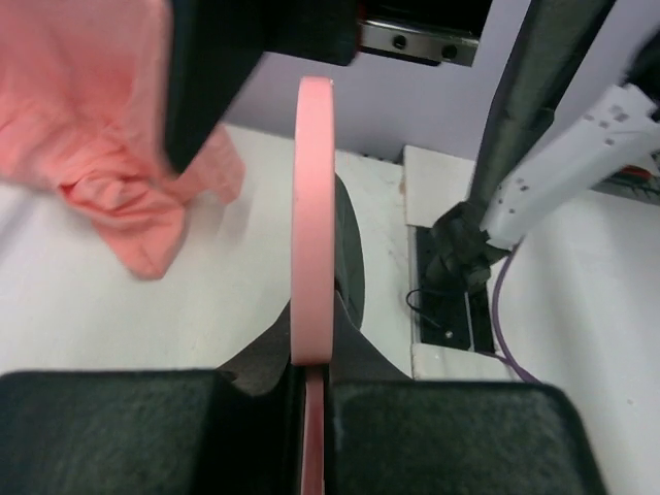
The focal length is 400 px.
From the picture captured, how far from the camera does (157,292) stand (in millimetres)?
502

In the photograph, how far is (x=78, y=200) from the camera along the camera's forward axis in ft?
1.614

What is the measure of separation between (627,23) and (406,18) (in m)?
0.645

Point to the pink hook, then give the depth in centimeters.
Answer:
(312,206), 8.3 centimeters

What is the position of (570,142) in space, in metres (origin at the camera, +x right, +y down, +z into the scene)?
(0.229, -0.106, 0.390)

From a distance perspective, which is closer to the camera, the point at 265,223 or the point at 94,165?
the point at 94,165

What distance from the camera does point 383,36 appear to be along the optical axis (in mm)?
156

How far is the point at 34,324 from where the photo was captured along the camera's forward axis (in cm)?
44.8

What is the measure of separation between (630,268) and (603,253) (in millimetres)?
54

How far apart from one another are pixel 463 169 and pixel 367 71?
0.860ft

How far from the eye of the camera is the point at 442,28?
0.502ft

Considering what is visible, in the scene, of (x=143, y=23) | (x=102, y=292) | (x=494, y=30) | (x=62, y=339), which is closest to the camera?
(x=143, y=23)

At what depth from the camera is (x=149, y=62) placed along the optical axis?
41.3cm

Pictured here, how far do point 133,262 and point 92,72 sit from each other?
0.277 meters

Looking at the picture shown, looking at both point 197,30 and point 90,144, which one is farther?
point 90,144

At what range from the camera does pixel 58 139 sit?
0.558 metres

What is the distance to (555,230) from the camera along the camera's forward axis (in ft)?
2.408

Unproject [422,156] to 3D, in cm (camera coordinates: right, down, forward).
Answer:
(16.3, -17.9, 76.3)
